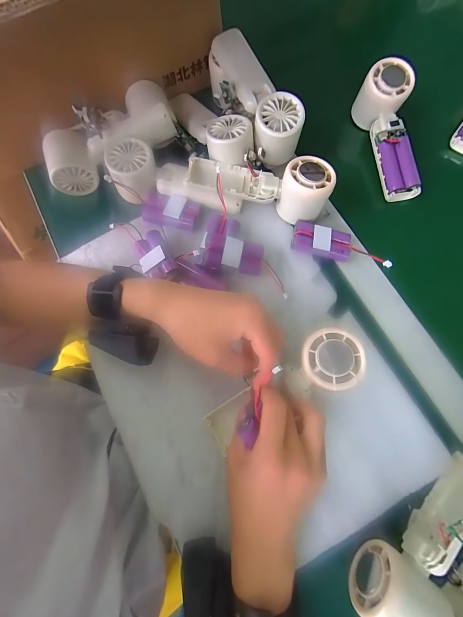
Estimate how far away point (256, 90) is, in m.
0.30
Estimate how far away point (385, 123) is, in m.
0.32
